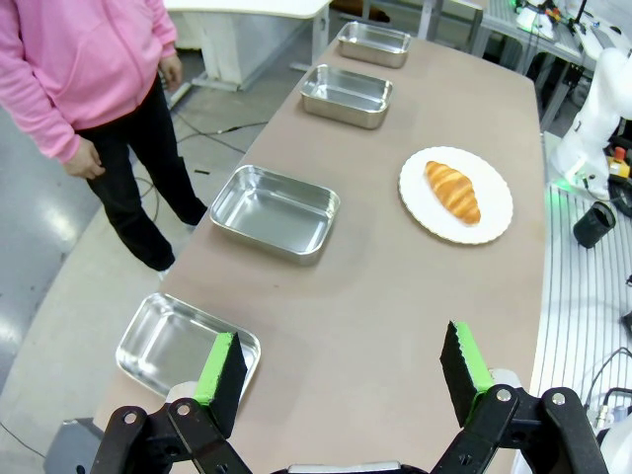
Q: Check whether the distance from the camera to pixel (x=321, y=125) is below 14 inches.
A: nope
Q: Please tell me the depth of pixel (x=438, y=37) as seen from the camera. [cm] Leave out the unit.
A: 258
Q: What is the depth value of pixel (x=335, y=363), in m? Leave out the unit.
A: 0.48
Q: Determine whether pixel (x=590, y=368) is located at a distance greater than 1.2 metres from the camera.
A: nope
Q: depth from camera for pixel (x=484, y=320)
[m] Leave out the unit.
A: 0.51
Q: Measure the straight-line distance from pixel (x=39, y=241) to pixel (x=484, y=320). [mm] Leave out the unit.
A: 2118
